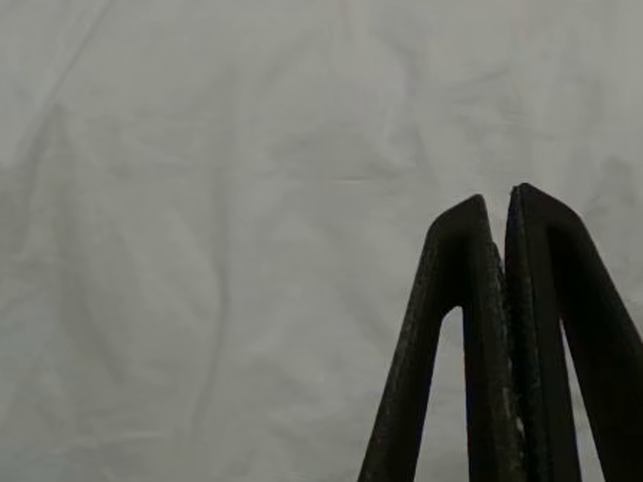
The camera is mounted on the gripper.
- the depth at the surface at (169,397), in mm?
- 481 millimetres
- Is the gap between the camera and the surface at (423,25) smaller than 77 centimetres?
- yes
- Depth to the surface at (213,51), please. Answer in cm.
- 49.9 centimetres
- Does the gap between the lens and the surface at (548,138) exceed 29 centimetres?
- yes
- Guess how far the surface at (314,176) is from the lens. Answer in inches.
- 18.7 inches
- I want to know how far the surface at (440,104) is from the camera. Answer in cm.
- 47.3 centimetres
